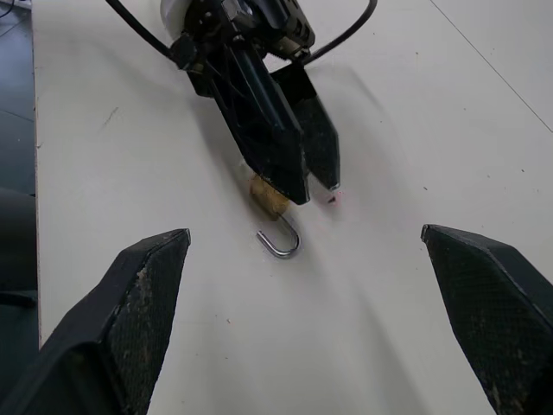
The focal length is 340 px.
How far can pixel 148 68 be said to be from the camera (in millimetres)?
243

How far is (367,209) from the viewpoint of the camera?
212mm

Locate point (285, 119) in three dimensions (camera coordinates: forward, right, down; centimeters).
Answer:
(14.7, 0.6, -3.8)

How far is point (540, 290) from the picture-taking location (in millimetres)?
63

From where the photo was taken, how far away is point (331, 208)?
0.685 ft

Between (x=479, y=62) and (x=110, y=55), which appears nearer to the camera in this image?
(x=110, y=55)

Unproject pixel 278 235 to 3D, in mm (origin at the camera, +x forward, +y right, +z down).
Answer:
(195, 4, 16)

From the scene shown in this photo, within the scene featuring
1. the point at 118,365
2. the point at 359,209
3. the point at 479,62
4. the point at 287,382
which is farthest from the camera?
the point at 479,62

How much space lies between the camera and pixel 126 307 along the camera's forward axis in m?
0.06

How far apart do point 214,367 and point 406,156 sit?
182 mm

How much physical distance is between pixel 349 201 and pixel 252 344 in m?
0.10

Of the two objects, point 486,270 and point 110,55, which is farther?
point 110,55

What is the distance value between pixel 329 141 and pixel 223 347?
11.7 centimetres

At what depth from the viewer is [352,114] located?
0.813 feet

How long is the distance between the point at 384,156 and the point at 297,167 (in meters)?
0.11

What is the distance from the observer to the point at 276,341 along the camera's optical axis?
0.17 metres

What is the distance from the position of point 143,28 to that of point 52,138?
0.09m

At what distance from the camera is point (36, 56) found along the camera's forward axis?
0.776 feet

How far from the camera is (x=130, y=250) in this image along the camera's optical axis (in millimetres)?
79

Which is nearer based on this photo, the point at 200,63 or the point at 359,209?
the point at 200,63

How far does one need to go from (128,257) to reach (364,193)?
0.17m

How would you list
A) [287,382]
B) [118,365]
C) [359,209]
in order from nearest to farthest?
[118,365] < [287,382] < [359,209]

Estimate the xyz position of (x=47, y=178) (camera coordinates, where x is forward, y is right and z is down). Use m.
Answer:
(0.192, -0.128, -0.016)
